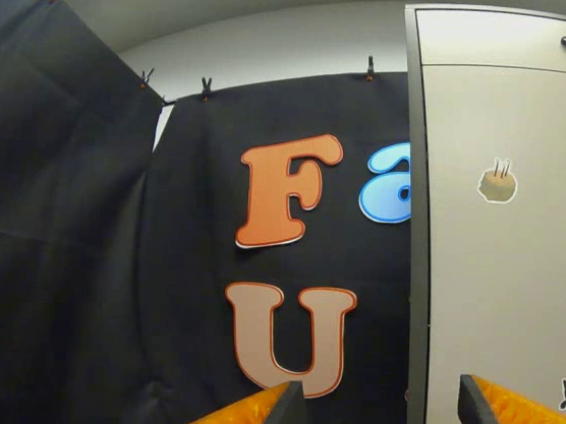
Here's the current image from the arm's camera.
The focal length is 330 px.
Relative to the camera, the point at (x=168, y=74) sits at a depth of 190 centimeters.
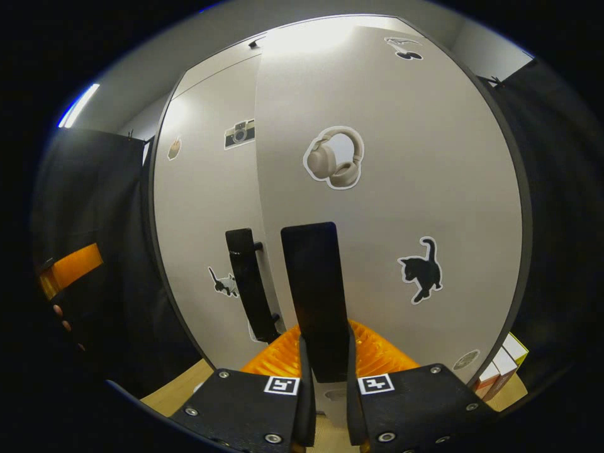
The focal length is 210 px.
Relative to the camera, the point at (x=369, y=299) sits at a depth of 14 centimeters.
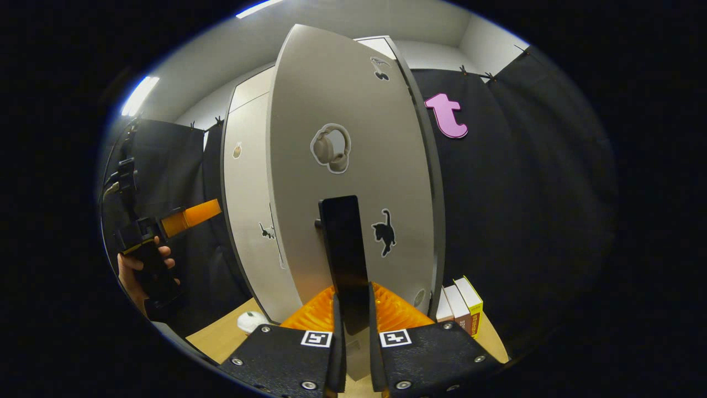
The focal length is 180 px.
Relative to the camera, the point at (x=344, y=297) sits at a depth of 12 centimeters.
